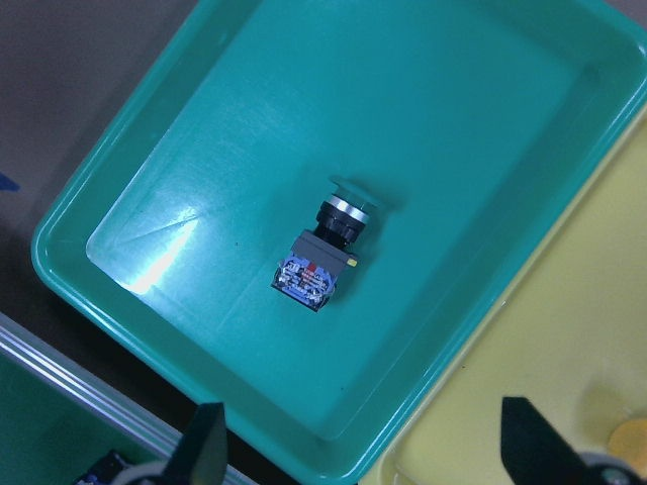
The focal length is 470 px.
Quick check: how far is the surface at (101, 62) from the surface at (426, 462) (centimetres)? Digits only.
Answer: 34.2
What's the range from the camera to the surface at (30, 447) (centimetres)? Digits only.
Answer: 25.1
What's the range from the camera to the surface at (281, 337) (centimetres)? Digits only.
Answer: 30.6
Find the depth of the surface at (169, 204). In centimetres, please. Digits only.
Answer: 30.8
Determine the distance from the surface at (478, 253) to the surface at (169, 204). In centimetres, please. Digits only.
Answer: 20.2
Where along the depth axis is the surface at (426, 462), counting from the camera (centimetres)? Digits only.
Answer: 30.5
